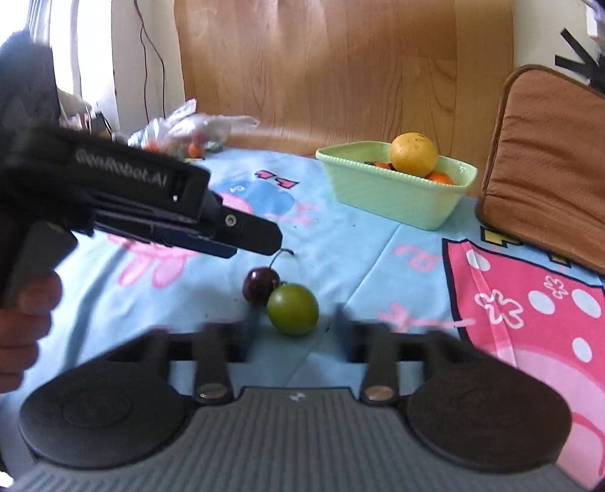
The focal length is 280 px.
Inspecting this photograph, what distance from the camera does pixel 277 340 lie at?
0.503ft

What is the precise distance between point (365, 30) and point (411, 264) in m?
0.386

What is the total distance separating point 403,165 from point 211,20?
0.577 meters

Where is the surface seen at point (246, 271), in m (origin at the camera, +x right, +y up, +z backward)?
(-0.037, -0.022, -0.215)

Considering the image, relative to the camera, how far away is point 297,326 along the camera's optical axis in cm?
14.2

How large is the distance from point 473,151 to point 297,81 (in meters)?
0.344

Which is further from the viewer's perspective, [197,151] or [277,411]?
[197,151]

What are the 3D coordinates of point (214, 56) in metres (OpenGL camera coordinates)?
(-0.195, 0.454, -0.559)

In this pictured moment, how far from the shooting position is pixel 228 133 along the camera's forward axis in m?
0.557

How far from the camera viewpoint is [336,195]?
12.60 inches

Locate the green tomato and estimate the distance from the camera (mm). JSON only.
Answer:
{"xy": [293, 309], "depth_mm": 138}

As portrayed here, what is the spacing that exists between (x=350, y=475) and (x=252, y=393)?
2.9 centimetres

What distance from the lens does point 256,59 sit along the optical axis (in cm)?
50.7

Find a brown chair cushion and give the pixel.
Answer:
(548,162)

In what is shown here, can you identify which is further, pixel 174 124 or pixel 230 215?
pixel 174 124

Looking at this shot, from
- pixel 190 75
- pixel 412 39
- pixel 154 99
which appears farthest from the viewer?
pixel 154 99

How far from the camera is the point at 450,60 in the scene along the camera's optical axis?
309 mm

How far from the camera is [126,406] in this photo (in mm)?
44

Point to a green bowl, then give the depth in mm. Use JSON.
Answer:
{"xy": [385, 197], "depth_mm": 270}

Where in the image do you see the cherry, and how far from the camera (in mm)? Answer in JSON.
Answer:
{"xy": [261, 289], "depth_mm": 175}

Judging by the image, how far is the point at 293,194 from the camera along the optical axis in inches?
13.37

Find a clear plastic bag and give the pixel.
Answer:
(197,125)
